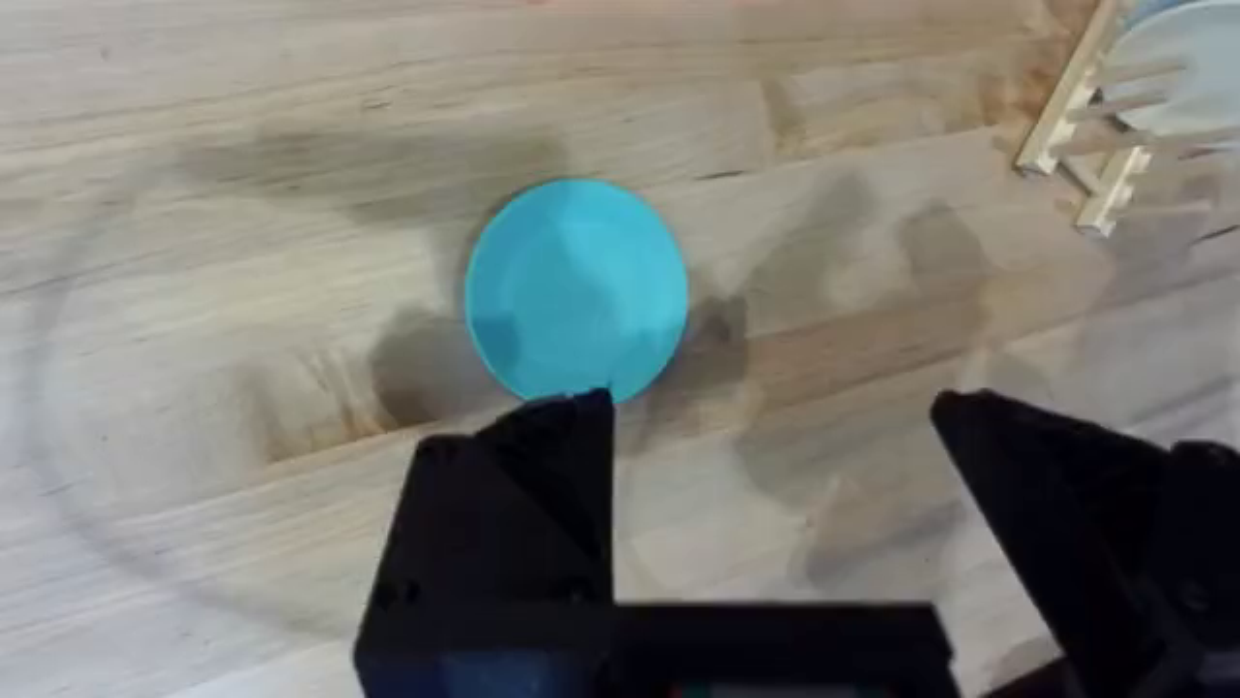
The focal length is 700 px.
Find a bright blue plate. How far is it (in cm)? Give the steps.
Position in the image: (578, 291)
Edges: (464, 290), (688, 290)
Apparent size = 688 - 464 = 224 px
Real size ~ 11.5 cm
Depth = focal length * real size / apparent size = 700 * 11.5 / 224 = 35.9 cm
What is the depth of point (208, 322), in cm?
30.4
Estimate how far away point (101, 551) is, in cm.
30.0
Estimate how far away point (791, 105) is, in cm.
38.4
